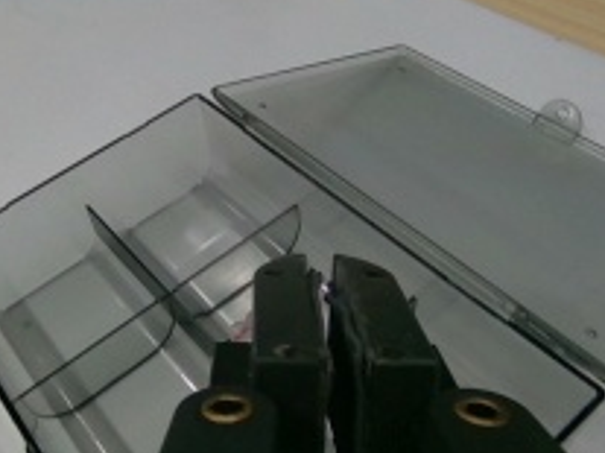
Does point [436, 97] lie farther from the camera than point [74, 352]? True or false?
true
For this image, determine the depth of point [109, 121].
32.6 cm
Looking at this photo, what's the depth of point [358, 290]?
9.0 cm
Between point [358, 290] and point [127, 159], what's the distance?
18.2 cm
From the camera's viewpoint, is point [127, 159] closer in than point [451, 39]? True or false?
true
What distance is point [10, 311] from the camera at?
24.8 cm
